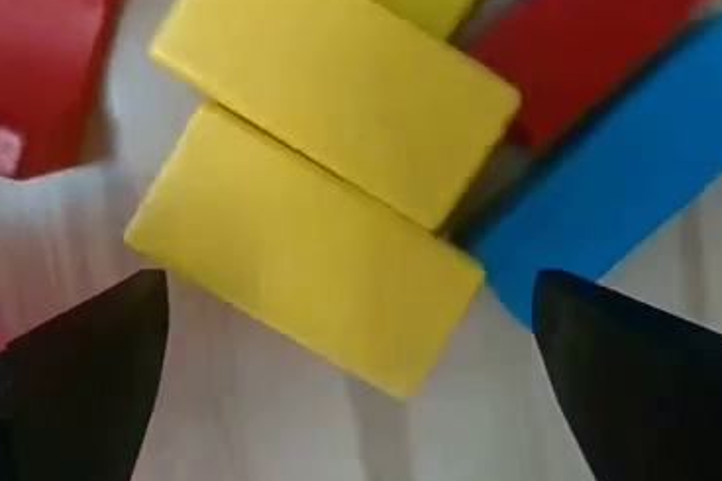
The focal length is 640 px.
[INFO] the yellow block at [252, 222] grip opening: 28 millimetres
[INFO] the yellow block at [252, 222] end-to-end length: 59 millimetres
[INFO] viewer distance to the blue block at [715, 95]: 128 millimetres
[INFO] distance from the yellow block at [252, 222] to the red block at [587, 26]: 78 millimetres
